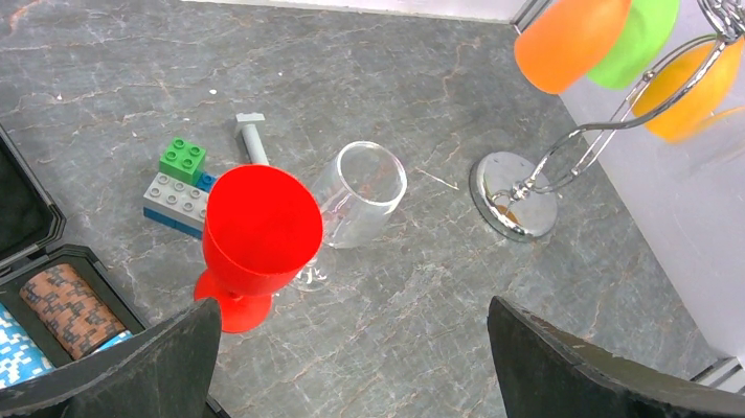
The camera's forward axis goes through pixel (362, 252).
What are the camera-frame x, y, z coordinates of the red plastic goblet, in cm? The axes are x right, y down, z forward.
-8.3, -1.4, 37.2
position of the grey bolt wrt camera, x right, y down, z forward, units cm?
-13.0, -14.8, 50.3
